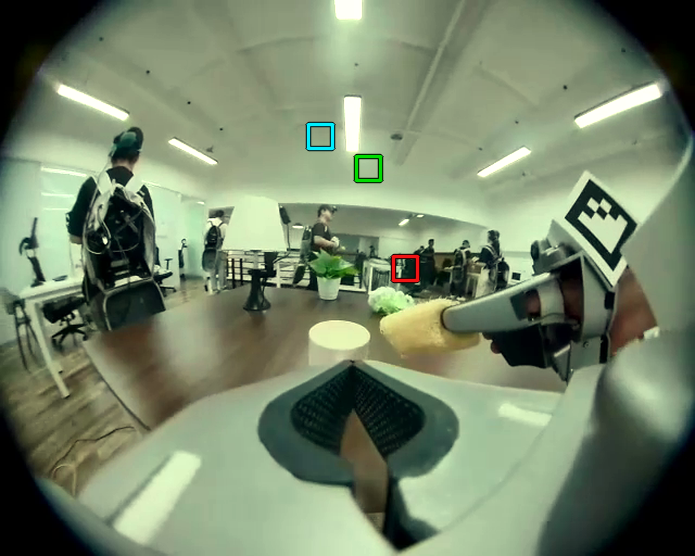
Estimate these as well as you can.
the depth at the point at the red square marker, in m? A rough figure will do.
3.5 m.
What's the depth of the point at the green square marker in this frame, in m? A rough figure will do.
3.3 m.
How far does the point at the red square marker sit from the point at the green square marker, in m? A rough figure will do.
2.4 m.
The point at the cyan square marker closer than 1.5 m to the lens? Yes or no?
No.
